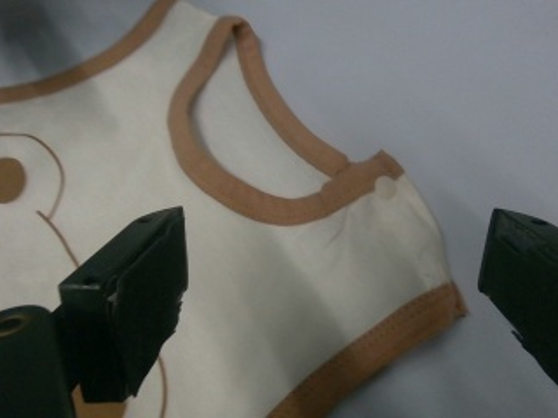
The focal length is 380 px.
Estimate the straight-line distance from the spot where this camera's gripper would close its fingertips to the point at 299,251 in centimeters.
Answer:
3.3

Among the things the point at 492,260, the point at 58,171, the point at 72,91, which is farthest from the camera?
the point at 72,91

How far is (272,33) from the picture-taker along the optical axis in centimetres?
20.0

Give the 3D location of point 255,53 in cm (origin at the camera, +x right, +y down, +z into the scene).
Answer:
(-1.2, -7.9, 19.3)

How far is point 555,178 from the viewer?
14.3 cm

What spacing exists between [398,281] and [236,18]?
15.3 cm

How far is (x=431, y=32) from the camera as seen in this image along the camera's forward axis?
187mm

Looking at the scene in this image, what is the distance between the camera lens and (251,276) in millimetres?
141

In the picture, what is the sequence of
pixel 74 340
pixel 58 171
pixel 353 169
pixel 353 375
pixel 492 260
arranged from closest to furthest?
pixel 74 340 → pixel 492 260 → pixel 353 375 → pixel 353 169 → pixel 58 171

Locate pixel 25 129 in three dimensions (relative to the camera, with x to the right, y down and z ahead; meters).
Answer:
(-0.123, -0.039, 0.189)

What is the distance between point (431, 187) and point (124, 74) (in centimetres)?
16.2

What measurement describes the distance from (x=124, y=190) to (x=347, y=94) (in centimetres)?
10.8

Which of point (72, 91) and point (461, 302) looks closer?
point (461, 302)

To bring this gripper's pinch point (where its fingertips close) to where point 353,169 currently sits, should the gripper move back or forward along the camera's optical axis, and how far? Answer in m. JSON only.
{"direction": "forward", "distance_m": 0.038}

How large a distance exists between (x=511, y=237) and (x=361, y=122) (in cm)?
9.8

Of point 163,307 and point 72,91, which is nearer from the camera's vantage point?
point 163,307

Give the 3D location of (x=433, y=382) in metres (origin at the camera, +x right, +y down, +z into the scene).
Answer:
(0.049, 0.055, 0.117)

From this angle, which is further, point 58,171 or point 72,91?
point 72,91

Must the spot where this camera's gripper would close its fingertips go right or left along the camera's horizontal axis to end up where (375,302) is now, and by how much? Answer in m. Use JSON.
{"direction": "right", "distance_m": 0.020}

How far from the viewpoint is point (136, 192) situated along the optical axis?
0.16 meters

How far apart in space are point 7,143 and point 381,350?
0.19 m

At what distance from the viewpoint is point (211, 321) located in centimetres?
13.5

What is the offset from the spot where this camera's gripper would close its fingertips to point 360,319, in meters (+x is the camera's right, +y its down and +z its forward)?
(0.014, 0.032, 0.017)

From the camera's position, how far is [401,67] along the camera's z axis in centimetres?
17.9

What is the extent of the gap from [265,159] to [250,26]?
7.9 cm

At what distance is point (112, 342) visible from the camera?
2.54 inches

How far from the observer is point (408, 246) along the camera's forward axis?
0.14 m
